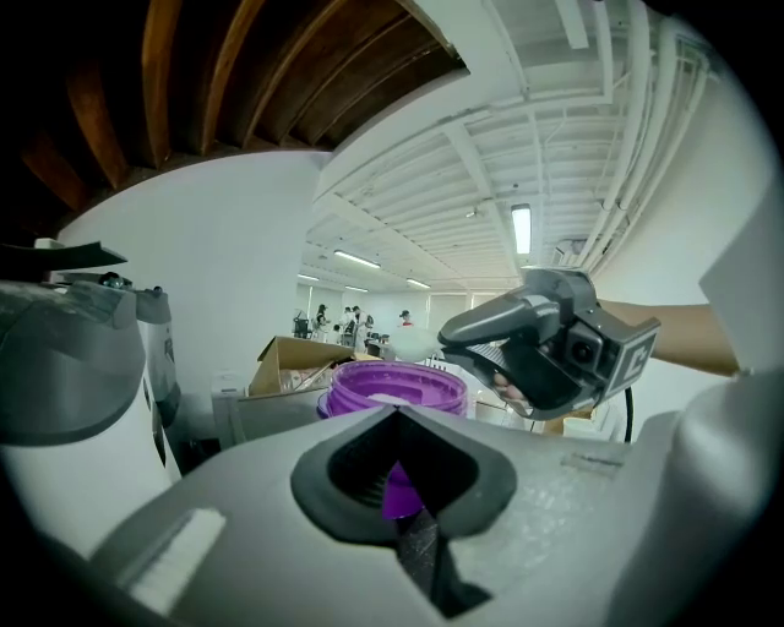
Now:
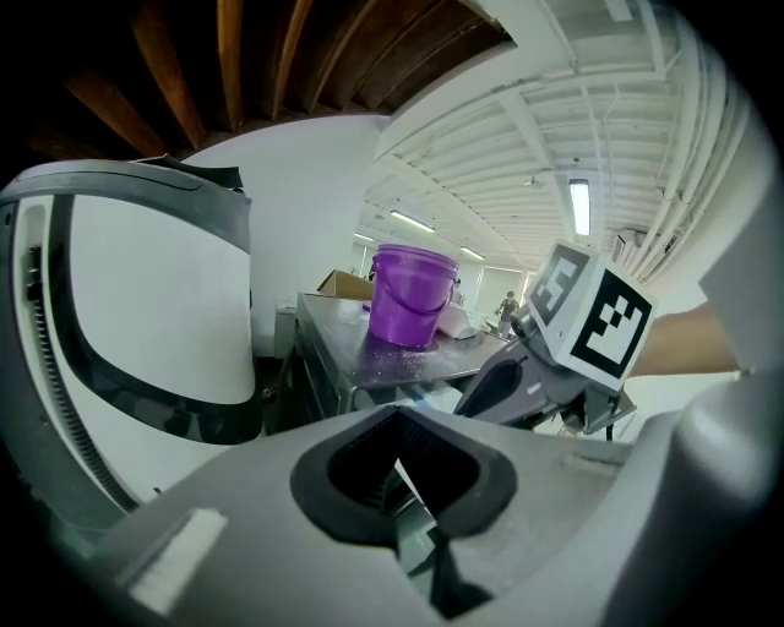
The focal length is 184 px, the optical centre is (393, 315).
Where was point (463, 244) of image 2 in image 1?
[408, 276]
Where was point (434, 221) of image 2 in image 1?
[378, 257]
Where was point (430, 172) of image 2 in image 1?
[372, 209]
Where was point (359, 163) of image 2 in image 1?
[298, 204]
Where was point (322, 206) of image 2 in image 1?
[257, 254]
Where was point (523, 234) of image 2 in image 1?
[465, 260]
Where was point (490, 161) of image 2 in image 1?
[431, 195]
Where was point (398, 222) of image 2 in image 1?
[343, 260]
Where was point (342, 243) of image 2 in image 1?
[283, 295]
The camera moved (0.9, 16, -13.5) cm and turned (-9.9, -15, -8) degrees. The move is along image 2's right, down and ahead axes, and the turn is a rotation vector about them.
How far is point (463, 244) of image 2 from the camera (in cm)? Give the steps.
Match in image 1: (408, 276)
Lens distortion: small
Corrected for the turn = (408, 276) rotated by (9.9, 15, 8) degrees = (470, 244)
Shift in x = 470 - 463 = 7 px, too small to triangulate
Estimated depth: about 453.8 cm
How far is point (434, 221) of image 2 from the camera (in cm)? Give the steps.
Match in image 1: (378, 257)
Lens distortion: too large to triangulate
Estimated depth: about 391.8 cm
